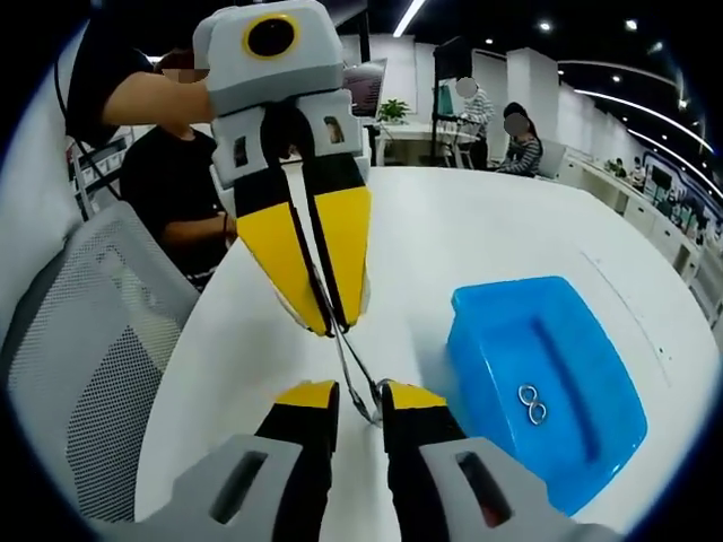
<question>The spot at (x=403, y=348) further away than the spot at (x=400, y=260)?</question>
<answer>nope</answer>
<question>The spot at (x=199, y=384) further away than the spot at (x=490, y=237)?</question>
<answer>nope</answer>
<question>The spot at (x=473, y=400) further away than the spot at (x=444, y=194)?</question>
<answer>nope</answer>
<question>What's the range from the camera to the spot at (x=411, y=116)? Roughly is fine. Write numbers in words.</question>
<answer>three thousand five hundred seventy-three millimetres</answer>
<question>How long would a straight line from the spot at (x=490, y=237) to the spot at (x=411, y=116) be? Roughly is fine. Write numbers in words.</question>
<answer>four thousand three hundred seventy millimetres</answer>
